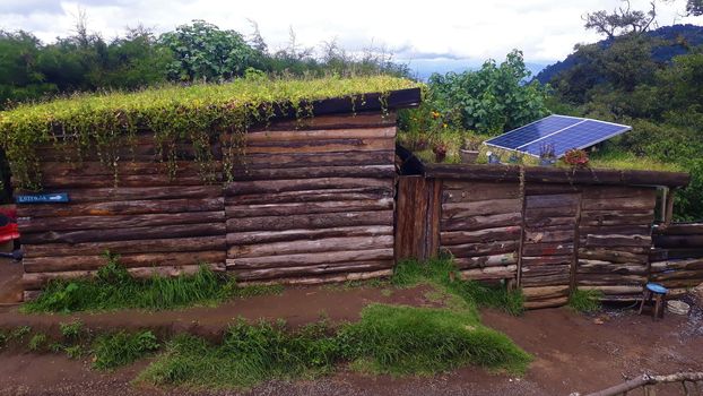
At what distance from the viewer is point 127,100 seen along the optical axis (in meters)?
7.65

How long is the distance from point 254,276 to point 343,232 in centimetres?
155

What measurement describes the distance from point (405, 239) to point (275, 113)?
10.1ft

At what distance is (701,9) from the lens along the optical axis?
26.9m

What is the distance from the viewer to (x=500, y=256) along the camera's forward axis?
8.83 m

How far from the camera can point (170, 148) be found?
23.6 ft

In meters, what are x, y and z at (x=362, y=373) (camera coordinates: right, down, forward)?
(0.14, 2.24, 6.34)

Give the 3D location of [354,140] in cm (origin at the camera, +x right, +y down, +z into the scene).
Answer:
(4, -88, 765)

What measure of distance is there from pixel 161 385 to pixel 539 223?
21.5 feet

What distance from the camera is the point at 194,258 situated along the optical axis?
766 centimetres

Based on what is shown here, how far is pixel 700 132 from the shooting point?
17312 millimetres

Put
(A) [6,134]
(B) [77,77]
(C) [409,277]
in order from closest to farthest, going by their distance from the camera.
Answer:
(A) [6,134] → (C) [409,277] → (B) [77,77]

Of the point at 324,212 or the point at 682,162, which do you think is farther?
the point at 682,162

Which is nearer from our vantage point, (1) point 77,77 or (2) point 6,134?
(2) point 6,134

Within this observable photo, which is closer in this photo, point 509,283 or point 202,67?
point 509,283

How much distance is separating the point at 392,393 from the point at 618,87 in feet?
90.3

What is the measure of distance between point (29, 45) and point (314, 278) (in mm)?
8890

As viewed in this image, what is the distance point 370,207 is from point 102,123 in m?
4.05

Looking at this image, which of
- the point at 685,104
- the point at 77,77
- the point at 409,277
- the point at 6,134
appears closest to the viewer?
the point at 6,134

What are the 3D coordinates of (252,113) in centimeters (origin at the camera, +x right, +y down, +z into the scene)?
(-142, -121, 715)

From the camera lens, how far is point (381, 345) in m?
6.60

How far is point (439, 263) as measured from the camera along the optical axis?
8.57m

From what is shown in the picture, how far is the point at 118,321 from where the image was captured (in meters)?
6.80
